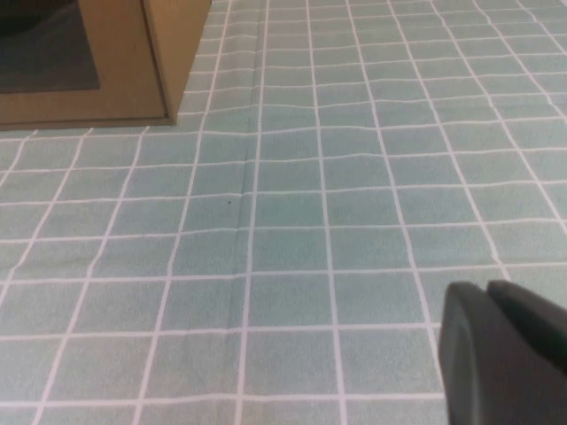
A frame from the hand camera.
Prompt: Check whether the distance from the camera to pixel column 77, row 120 exceeds 0.31 metres.
[A] Yes
[B] No
Response: [A] Yes

Prompt: Which one is more in the foreground, pixel column 42, row 73 or pixel column 400, row 308?
[A] pixel column 42, row 73
[B] pixel column 400, row 308
Response: [B] pixel column 400, row 308

Prompt: is pixel column 428, row 211 closer than 0.8 metres to the camera
[A] Yes
[B] No
Response: [A] Yes

Prompt: Estimate how far from the lens pixel column 112, row 167 is.
[A] 2.366 metres
[B] 1.317 metres
[C] 0.408 metres
[D] 0.733 metres
Response: [C] 0.408 metres

